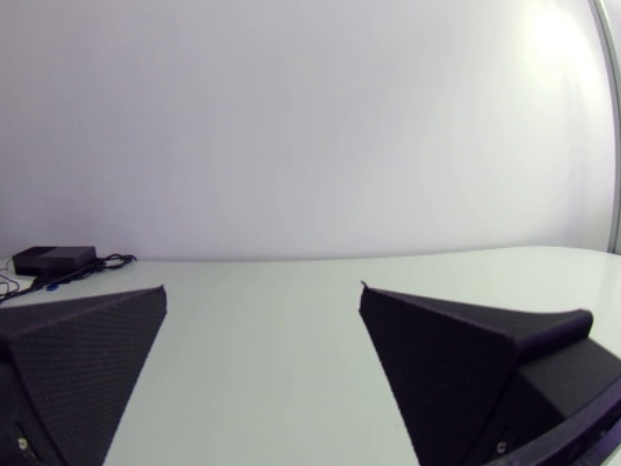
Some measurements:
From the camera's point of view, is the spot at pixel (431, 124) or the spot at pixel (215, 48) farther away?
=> the spot at pixel (431, 124)
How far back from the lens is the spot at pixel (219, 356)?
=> approximately 38.5 cm
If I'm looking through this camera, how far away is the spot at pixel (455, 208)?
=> approximately 81.5 cm
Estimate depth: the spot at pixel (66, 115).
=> approximately 63.5 cm
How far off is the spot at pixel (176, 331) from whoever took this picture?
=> approximately 43.7 cm
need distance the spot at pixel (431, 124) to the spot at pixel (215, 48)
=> approximately 59.0 cm
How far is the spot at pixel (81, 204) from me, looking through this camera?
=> approximately 70.6 cm
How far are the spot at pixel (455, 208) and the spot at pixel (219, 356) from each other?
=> approximately 71.7 cm
